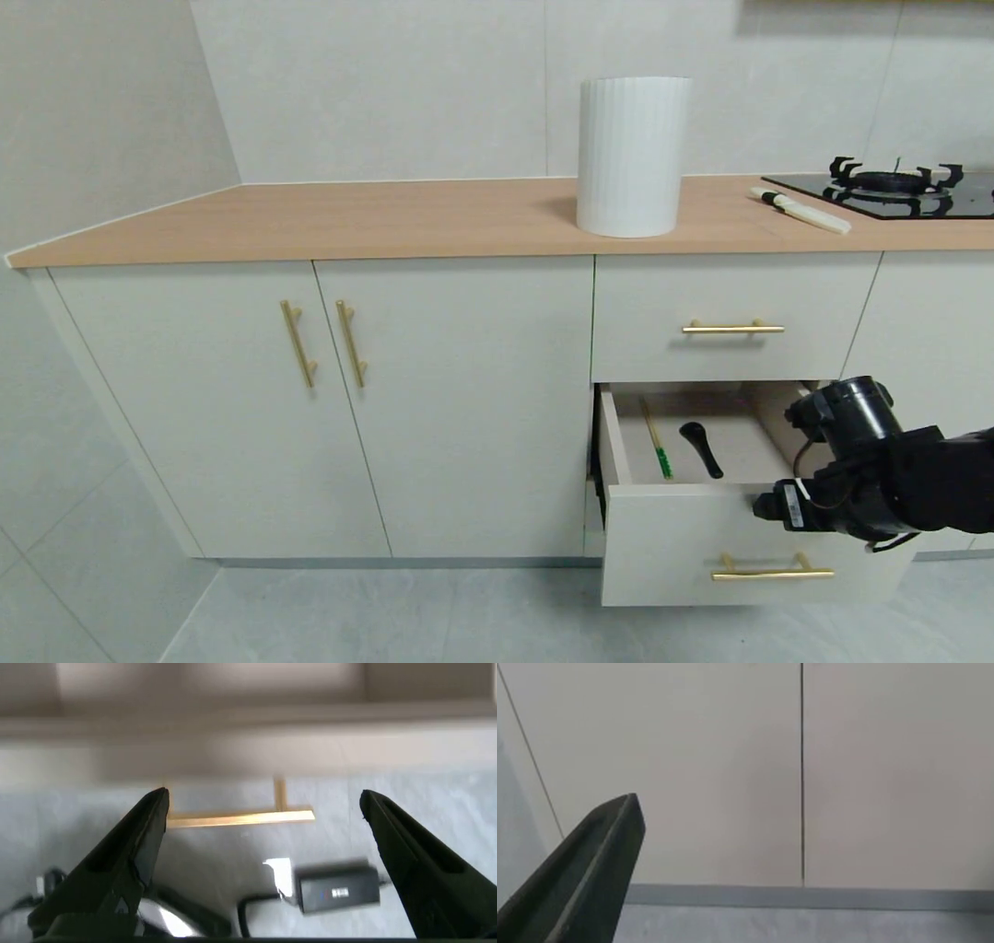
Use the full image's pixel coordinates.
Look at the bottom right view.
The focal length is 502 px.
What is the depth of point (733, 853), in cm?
86.8
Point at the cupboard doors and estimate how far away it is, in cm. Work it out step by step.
Position in the image: (796, 702)
Edge pixels: (519, 717), (800, 717)
Size in pixels = 800 − 519 = 281 px
True size ≈ 39.5 cm
Distance from the camera = focal length × true size ÷ size in pixels = 502 × 39.5 ÷ 281 = 70.6 cm
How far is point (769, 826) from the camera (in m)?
0.826
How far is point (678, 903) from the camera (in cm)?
104.0
